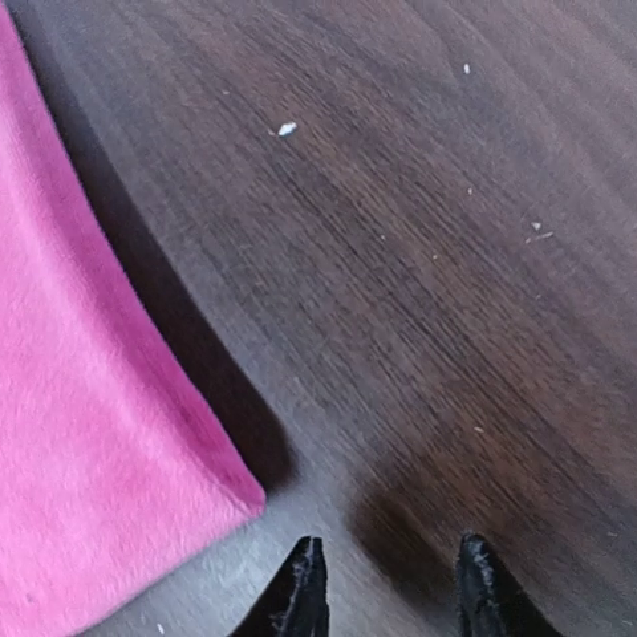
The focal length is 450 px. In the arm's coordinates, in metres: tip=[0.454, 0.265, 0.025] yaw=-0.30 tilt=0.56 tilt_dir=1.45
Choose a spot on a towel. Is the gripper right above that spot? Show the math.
Towel: at (72, 439)
Going straight down, the gripper lands at: (397, 539)
Gap right in the picture ~ -0.087 m
Gap up in the picture ~ 0.022 m
Picture right, in the arm's axes = (cos(yaw), sin(yaw)) = (cos(-0.30), sin(-0.30)) = (0.955, -0.296)
Picture up, in the arm's axes = (-sin(yaw), cos(yaw)) = (0.296, 0.955)
Move = gap right * picture right + gap up * picture up = -0.087 * (0.955, -0.296) + 0.022 * (0.296, 0.955) = (-0.077, 0.047) m
Target = tip + move = (0.454, 0.265) + (-0.077, 0.047) = (0.377, 0.312) m
Length of the move = sqrt((-0.077)**2 + 0.047**2) = 0.090 m
Lined up (within 0.02 m)? 0.090 >= 0.02, so no
